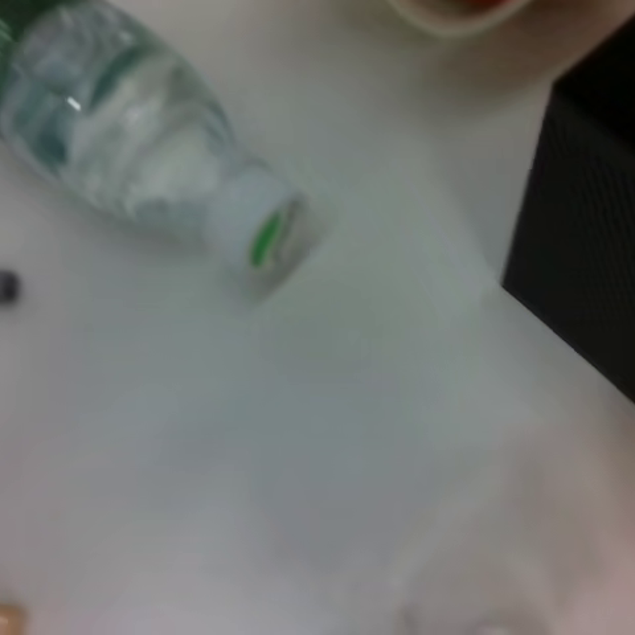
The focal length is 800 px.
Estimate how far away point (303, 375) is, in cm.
25.9
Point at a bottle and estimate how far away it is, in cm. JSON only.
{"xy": [123, 132], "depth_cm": 24.8}
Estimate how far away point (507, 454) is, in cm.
24.6
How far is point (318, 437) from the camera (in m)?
0.252
